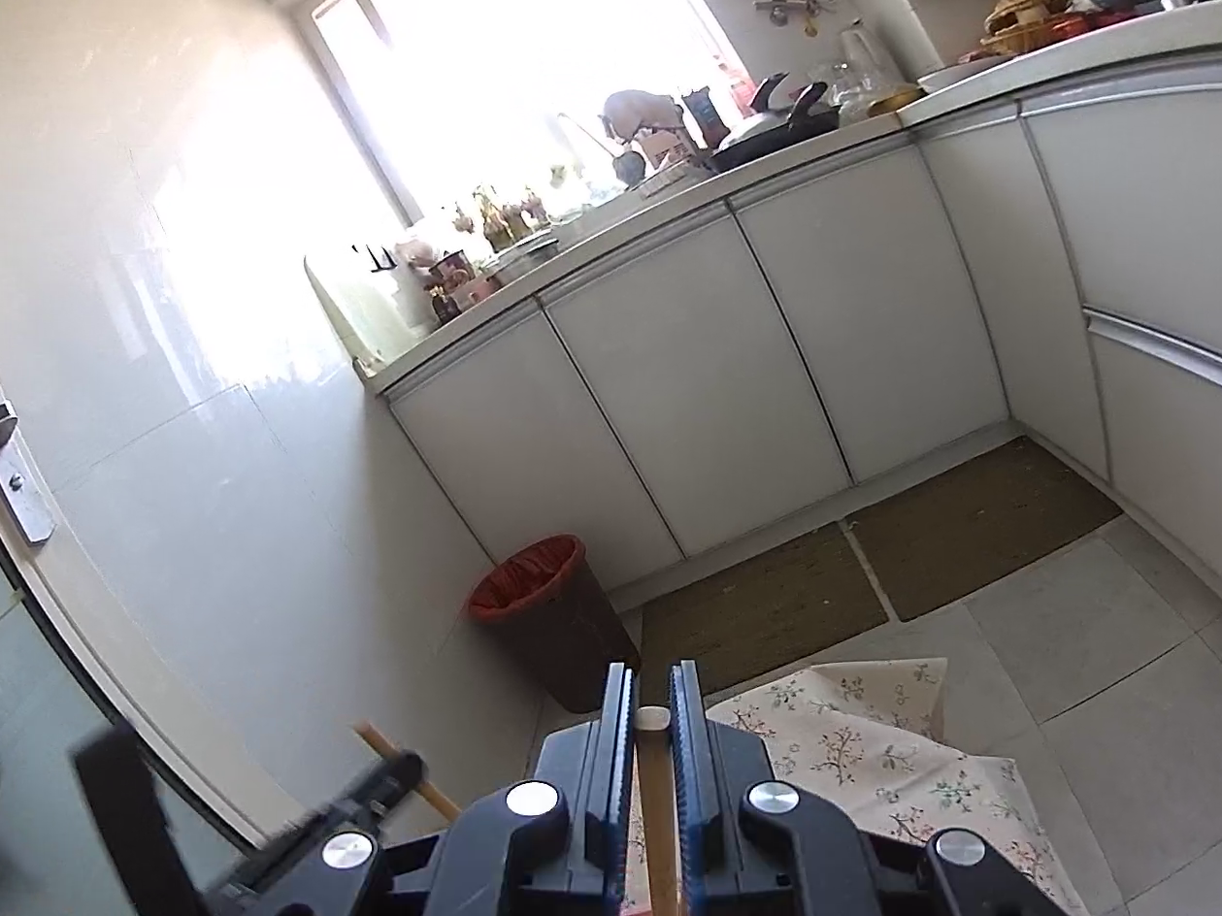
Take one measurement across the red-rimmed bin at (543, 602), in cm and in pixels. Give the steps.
Real span ≈ 22.6 cm
Opposite edges: (519, 665), (599, 584)
Apparent span = √((599 − 519)² + (665 − 584)²) = 114 px
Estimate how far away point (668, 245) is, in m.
1.00
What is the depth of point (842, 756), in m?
0.51
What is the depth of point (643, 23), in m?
1.24
